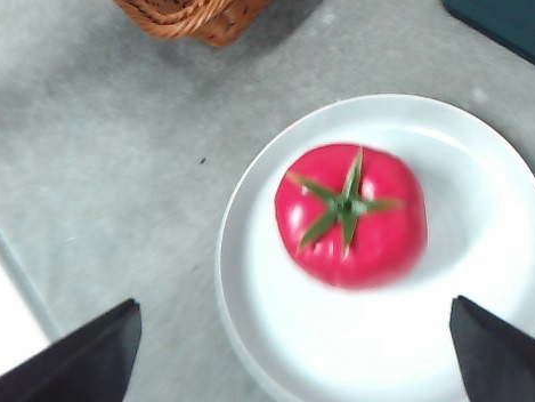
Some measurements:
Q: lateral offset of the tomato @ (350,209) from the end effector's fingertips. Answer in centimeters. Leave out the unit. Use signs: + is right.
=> 2.6
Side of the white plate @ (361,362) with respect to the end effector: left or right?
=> right
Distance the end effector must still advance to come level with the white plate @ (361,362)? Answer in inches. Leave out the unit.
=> 4.7
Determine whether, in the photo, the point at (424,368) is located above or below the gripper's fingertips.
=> below
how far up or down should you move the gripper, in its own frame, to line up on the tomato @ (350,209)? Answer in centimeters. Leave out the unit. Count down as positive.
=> 2.7
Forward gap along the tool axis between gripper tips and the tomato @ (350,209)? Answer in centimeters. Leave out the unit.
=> 12.5
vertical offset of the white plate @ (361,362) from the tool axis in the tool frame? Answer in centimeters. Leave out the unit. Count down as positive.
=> 11.4
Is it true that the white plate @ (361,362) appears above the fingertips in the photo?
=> no
